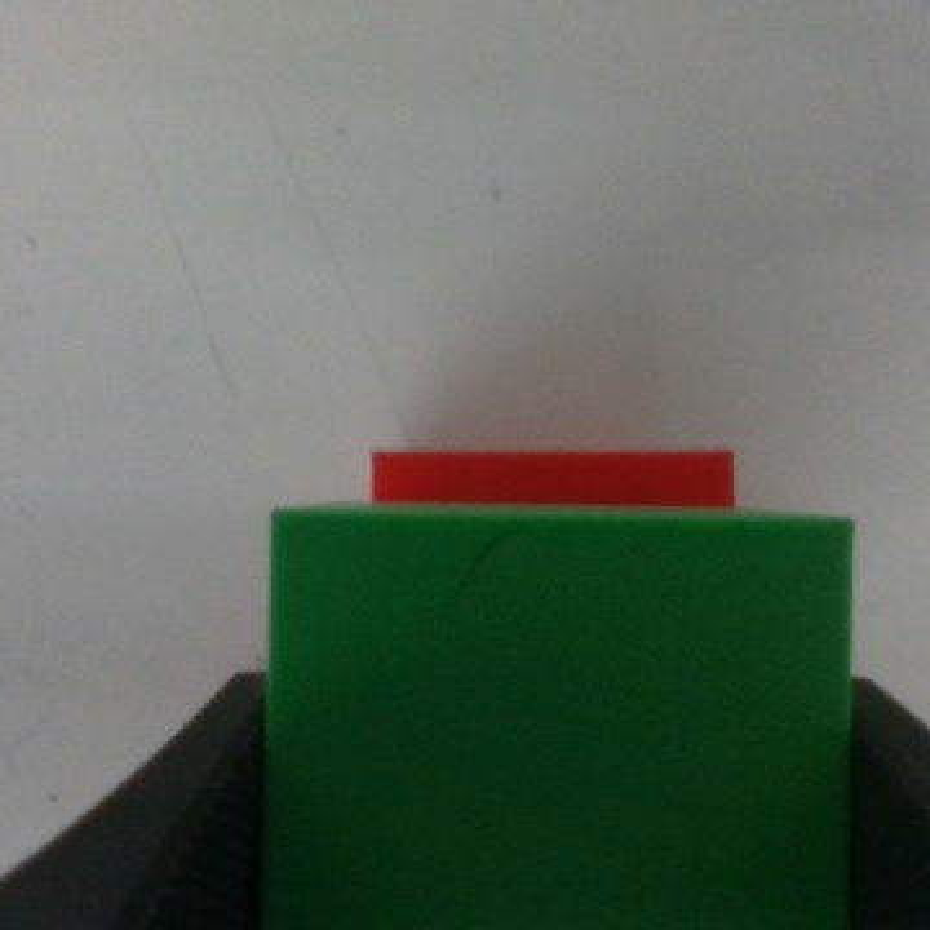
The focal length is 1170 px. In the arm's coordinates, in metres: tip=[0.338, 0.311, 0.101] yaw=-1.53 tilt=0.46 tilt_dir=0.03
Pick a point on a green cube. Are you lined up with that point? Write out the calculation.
Green cube: pixel (559, 711)
Where the gripper would land: (541, 773)
Offset right in the image ≈ 0.000 m
Offset up in the image ≈ 0.007 m
Image right, in the arm's axes = (cos(yaw), sin(yaw)) = (cos(-1.53), sin(-1.53)) = (0.041, -0.999)
Image up, in the arm's axes = (-sin(yaw), cos(yaw)) = (0.999, 0.041)
Move = offset right × image right + offset up × image up = 0.000 × (0.041, -0.999) + 0.007 × (0.999, 0.041) = (0.007, 0.000) m
Goal = tip + move = (0.338, 0.311) + (0.007, 0.000) = (0.345, 0.311) m
Distance to move = √(0.007² + 0.000²) = 0.007 m
Lined up (within 0.02 m)? 0.007 < 0.02, so yes
